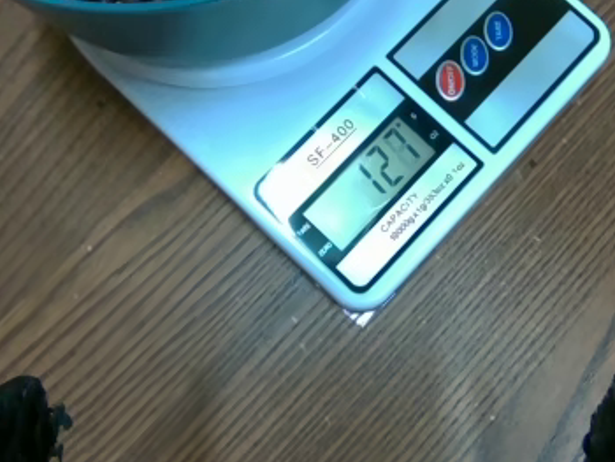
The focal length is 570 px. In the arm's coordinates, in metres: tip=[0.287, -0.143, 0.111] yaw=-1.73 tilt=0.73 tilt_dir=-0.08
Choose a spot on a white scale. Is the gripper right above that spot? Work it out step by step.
White scale: pixel (506, 21)
Spot straight below the gripper: (350, 387)
Error right in the picture: about 0.062 m
Error up in the picture: about 0.139 m
Picture right, in the arm's axes = (cos(yaw), sin(yaw)) = (cos(-1.73), sin(-1.73)) = (-0.159, -0.987)
Picture up, in the arm's axes = (-sin(yaw), cos(yaw)) = (0.987, -0.159)
Move = error right * picture right + error up * picture up = 0.062 * (-0.159, -0.987) + 0.139 * (0.987, -0.159) = (0.127, -0.083) m
Target = tip + move = (0.287, -0.143) + (0.127, -0.083) = (0.414, -0.226) m
Length of the move = sqrt(0.127^2 + (-0.083)^2) = 0.152 m
Lined up (within 0.02 m)? 0.152 >= 0.02, so no
